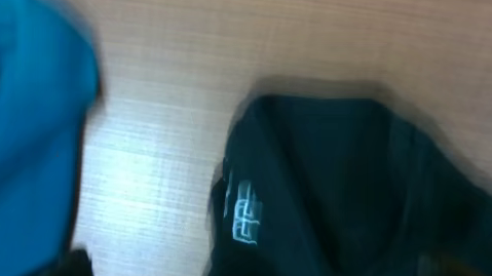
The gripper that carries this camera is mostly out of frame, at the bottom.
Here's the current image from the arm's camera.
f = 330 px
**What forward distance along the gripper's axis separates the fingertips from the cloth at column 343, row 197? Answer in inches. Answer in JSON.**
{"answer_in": 3.3}

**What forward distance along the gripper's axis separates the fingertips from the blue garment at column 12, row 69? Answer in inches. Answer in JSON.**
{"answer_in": 5.2}

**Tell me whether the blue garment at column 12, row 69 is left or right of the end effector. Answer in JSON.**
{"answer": "left"}

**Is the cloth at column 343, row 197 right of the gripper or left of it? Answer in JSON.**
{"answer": "right"}

